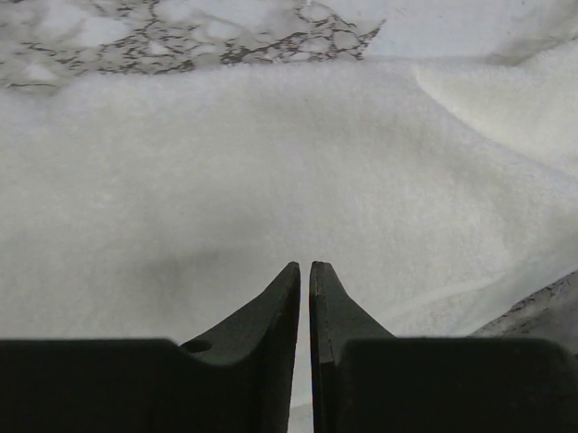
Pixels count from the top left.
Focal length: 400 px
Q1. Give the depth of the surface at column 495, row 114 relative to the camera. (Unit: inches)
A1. 8.2 inches.

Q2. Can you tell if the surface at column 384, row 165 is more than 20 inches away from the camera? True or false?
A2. False

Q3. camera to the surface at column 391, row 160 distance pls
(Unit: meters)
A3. 0.196 meters from the camera.

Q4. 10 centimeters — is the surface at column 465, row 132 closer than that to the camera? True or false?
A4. False

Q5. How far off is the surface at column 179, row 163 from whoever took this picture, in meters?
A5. It's roughly 0.170 meters from the lens.

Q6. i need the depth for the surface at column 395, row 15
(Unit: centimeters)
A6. It's about 18.7 centimeters away.

